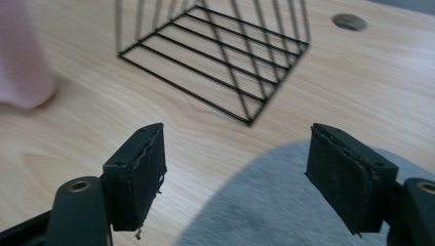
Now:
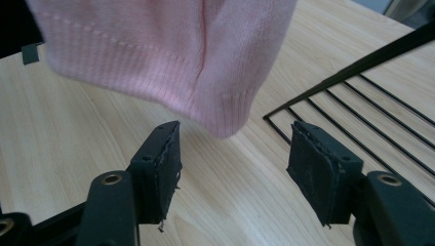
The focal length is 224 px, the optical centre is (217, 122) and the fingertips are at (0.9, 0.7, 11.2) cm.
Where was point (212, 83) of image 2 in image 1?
out of view
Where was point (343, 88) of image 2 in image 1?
[188, 20]
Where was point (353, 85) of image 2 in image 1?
[197, 16]
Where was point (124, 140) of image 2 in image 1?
out of view
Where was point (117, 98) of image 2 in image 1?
out of view
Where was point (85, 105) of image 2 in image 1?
out of view
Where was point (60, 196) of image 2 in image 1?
out of view
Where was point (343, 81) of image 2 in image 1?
[185, 14]
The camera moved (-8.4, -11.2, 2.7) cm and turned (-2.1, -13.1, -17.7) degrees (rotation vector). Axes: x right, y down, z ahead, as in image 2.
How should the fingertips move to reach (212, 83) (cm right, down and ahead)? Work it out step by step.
Same point in image 1: out of view, so can't triangulate
Depth by eye ≈ 15.0 cm
Right of the camera = (x - centre x) * depth / focal length = (212 - 217) * 15.0 / 224 = -0.3 cm
Down from the camera = (y - centre y) * depth / focal length = (83 - 122) * 15.0 / 224 = -2.6 cm
From the fingertips = (right, down, depth) - fingertips = (-0.3, -2.6, 15.0) - (0.9, 0.7, 11.2) = (-1.2, -3.3, 3.8) cm
Is that point where the fingertips would close? no
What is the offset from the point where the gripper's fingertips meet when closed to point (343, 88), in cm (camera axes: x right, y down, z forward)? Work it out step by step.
Same point in image 1: (188, 20)
Lens distortion: small
Corrected for the turn = (188, 20) rotated by (2.1, 13.1, 17.7) degrees = (273, 12)
Disparity in y = 12 - 88 = -76 px
Pixels from centre = 12 - 122 = -110 px
Depth = (focal length * move down - pixels from centre * move ahead) / disparity = (224 * (-11.2) - (-110) * 2.7) / (-76) = (-2508.8 - (-297)) / (-76) = -2211.8 / (-76) = 29.1 cm
Right of the camera ≈ 16.5 cm
Down from the camera ≈ -4.5 cm
From the fingertips = (right, down, depth) - fingertips = (16.5, -4.5, 29.1) - (0.9, 0.7, 11.2) = (15.6, -5.2, 17.9) cm
Is that point where the fingertips would close? no
